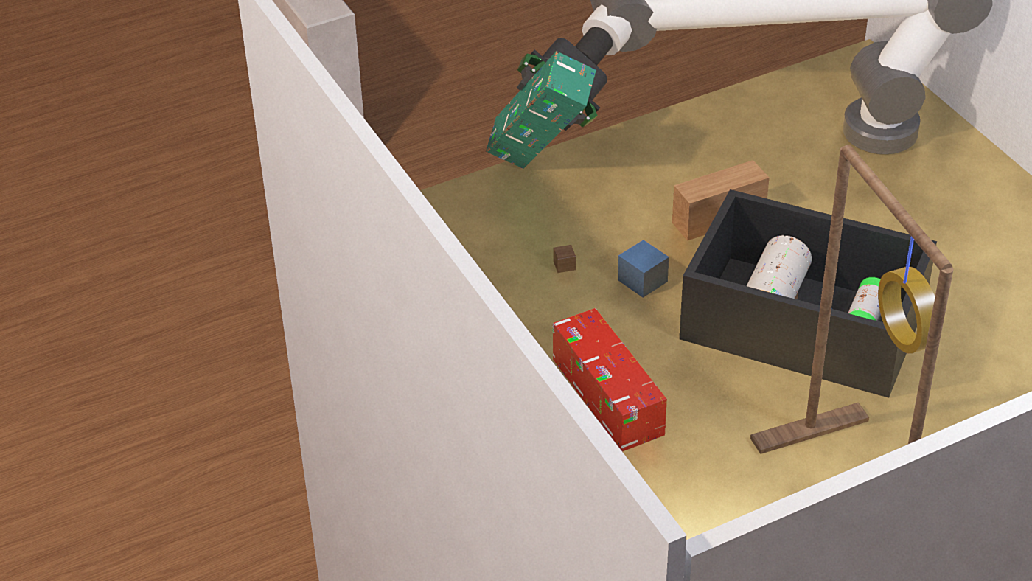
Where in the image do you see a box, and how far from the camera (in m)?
[609,380], 2.420 m

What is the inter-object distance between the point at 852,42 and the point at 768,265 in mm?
2328

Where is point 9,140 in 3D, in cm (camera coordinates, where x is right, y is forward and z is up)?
(-123.1, 447.9, 36.5)

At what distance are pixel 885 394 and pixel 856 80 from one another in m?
0.598

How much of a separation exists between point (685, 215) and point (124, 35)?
2.516 metres

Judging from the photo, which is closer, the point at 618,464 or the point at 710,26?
the point at 618,464

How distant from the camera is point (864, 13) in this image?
9.111 feet

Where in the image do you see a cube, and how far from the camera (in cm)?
(564,258), 266.7 cm

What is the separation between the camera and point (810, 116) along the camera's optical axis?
2954mm

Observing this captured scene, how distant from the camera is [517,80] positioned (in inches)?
182.17

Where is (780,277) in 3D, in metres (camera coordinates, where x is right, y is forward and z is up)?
(0.362, 2.521, 0.018)

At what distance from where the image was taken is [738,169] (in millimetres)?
2742

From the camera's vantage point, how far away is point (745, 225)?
2646 millimetres

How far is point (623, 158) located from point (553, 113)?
21.5cm

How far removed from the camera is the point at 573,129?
14.678 ft

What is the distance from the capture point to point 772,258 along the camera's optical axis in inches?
100.34

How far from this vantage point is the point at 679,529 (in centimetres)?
172.7

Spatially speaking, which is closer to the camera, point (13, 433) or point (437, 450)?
point (437, 450)

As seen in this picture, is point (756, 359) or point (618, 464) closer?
point (618, 464)
